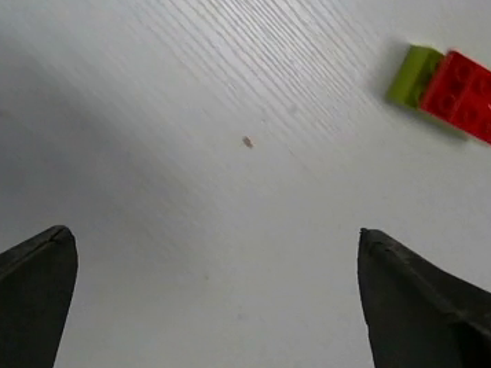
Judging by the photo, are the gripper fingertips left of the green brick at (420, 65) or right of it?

Left.

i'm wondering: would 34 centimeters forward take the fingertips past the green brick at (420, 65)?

Yep.

